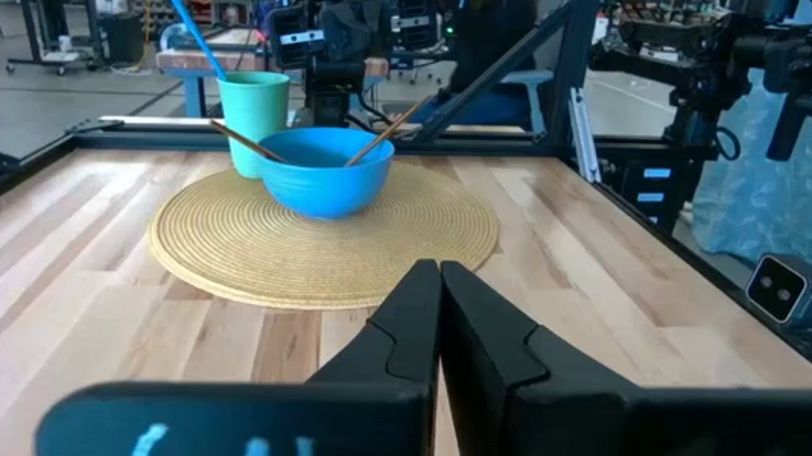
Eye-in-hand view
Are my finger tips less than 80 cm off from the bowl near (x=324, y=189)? yes
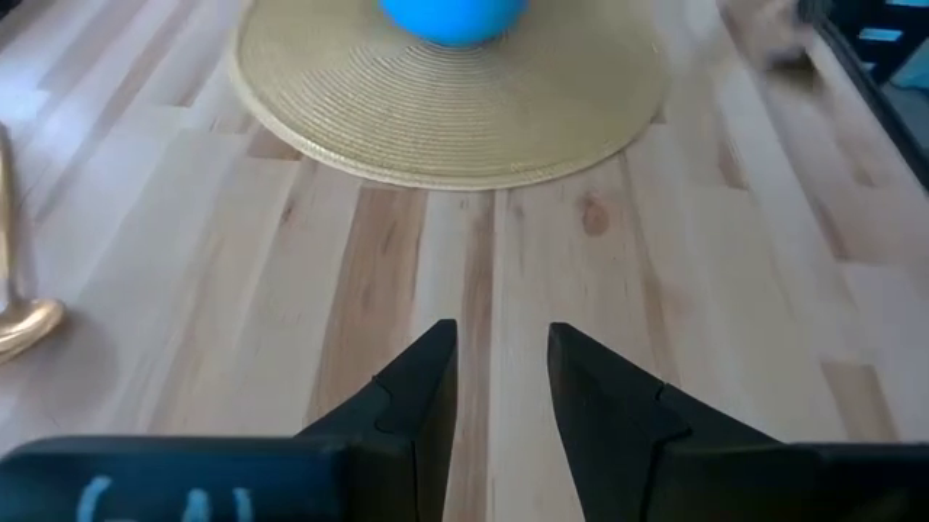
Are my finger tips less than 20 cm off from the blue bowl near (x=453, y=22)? no
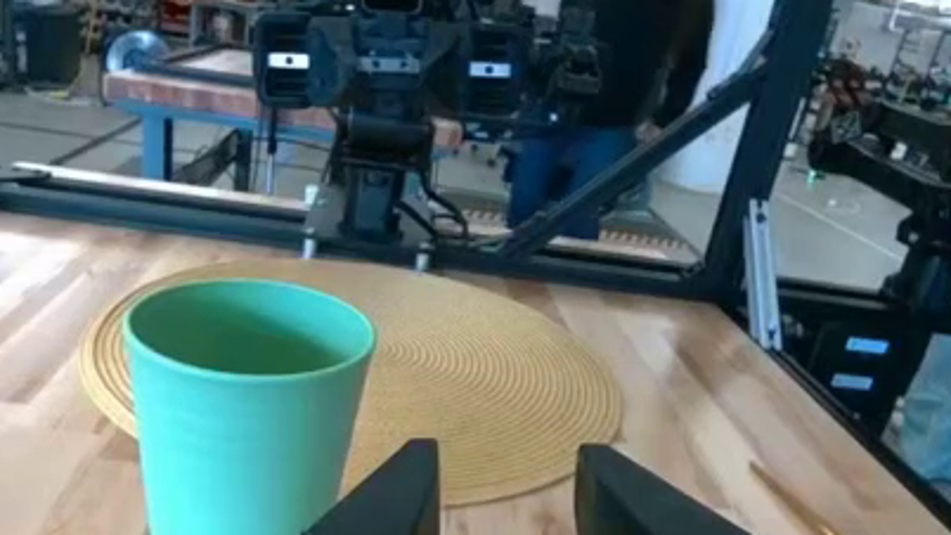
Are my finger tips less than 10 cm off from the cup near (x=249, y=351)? no
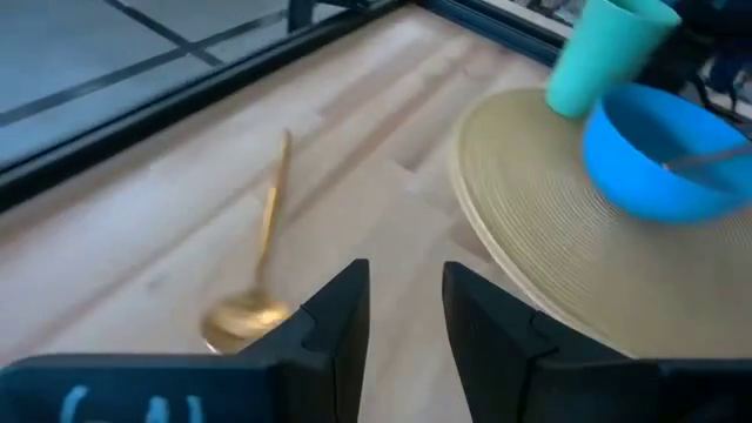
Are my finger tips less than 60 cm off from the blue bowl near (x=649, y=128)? yes
